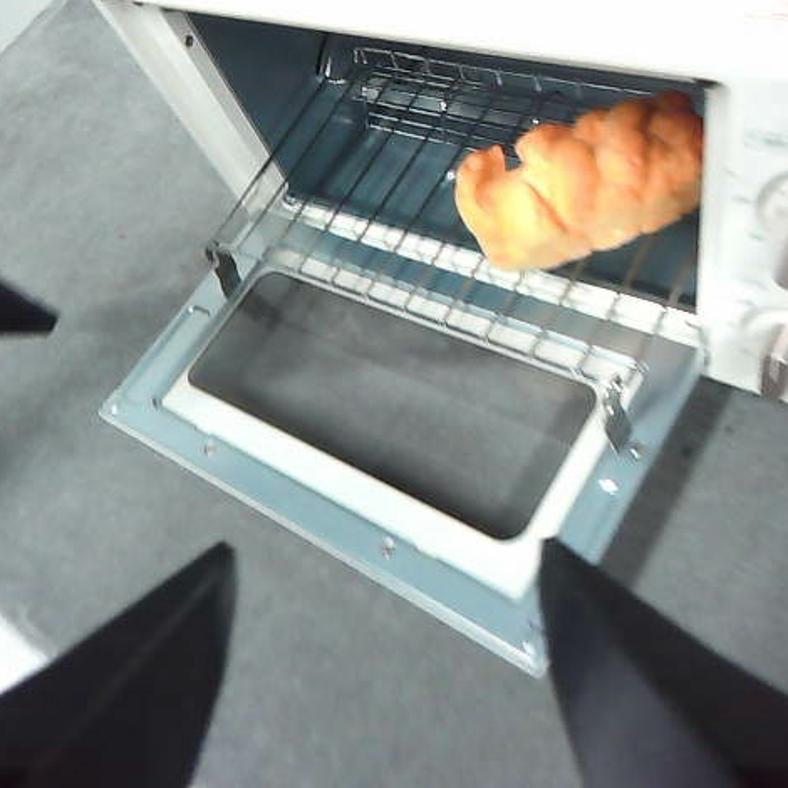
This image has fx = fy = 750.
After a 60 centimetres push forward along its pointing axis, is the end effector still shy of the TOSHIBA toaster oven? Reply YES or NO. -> NO
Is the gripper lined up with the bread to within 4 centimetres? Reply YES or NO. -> NO
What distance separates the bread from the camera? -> 31.5 centimetres
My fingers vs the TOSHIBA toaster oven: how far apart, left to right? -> right by 2.9 centimetres
